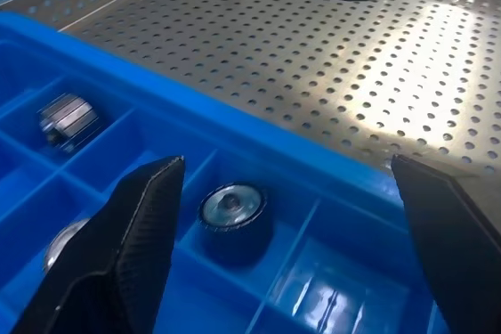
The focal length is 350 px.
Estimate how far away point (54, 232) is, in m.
0.175
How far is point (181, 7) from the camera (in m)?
0.357
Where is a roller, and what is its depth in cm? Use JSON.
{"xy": [231, 214], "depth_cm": 16.4}
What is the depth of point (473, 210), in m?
0.068
